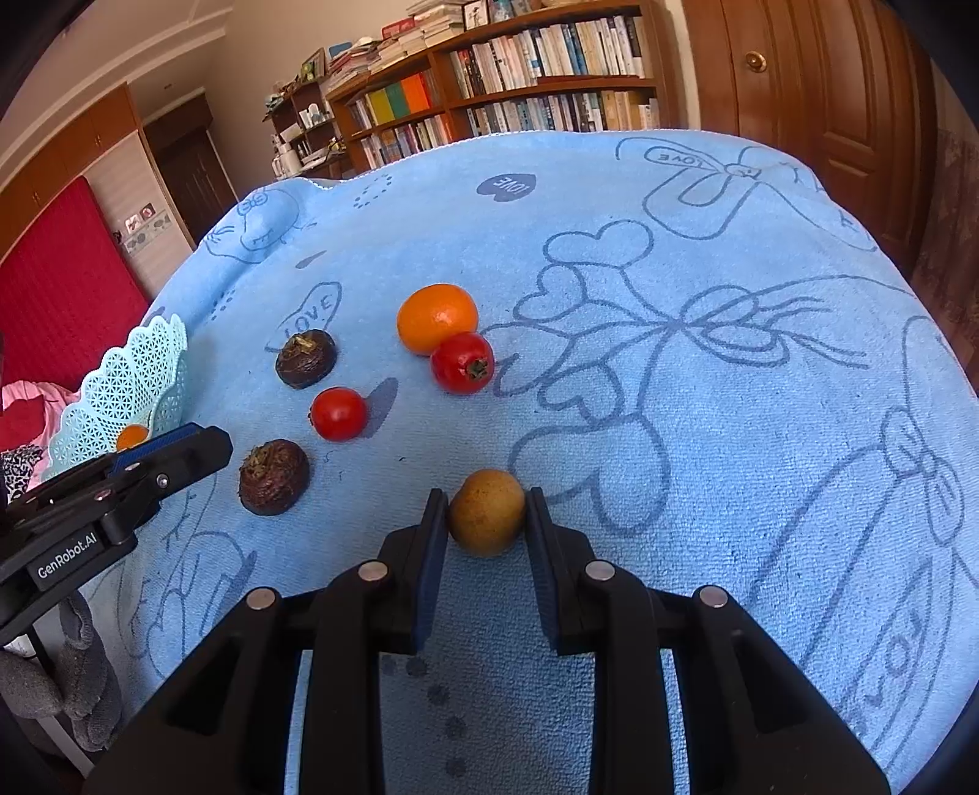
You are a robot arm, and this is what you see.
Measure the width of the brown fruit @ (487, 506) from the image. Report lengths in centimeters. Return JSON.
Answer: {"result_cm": 2.3}
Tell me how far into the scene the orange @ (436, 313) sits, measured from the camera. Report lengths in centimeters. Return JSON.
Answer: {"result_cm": 17.8}
